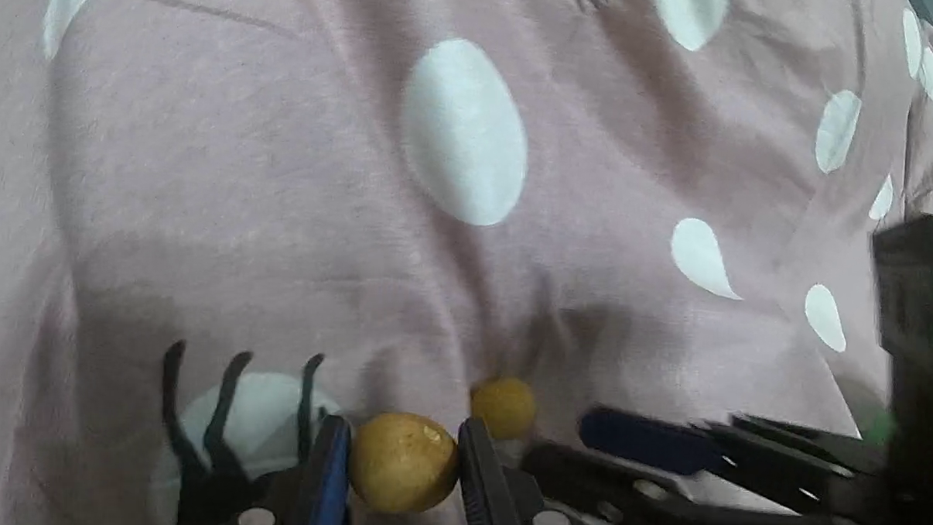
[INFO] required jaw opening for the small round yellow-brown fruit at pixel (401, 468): 25 millimetres
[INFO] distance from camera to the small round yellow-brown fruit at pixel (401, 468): 104 millimetres
